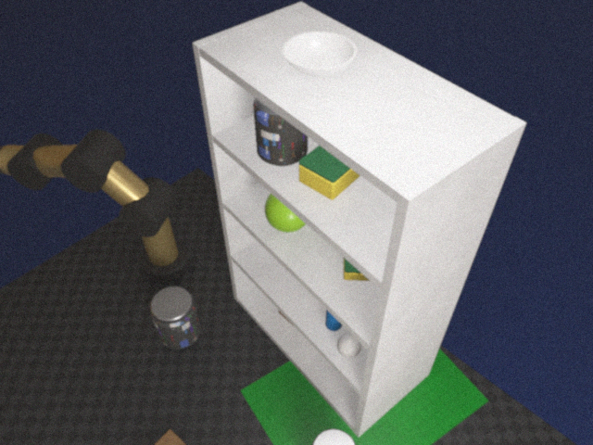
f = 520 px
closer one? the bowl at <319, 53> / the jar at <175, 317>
bowl
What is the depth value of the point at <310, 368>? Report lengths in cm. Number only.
99.8
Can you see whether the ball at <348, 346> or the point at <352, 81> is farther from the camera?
ball at <348, 346>
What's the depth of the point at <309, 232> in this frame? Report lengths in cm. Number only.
84.8
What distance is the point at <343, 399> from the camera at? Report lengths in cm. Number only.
95.7
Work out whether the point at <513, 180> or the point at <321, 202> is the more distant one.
point at <513, 180>
